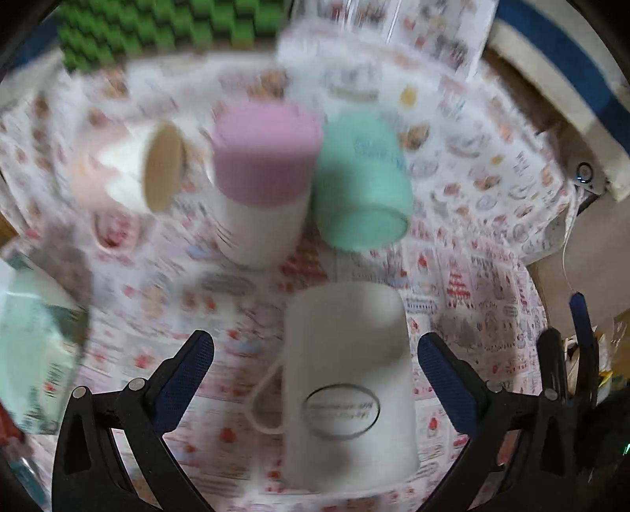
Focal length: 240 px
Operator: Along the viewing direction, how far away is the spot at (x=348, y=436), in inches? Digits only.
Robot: 3.4
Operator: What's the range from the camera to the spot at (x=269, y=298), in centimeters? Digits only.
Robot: 18.6
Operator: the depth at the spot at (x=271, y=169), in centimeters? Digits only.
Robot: 11.3
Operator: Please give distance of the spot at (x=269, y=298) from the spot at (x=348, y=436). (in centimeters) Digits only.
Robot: 12.1
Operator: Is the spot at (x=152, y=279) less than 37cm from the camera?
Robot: Yes
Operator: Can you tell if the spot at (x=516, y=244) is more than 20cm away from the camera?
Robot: Yes
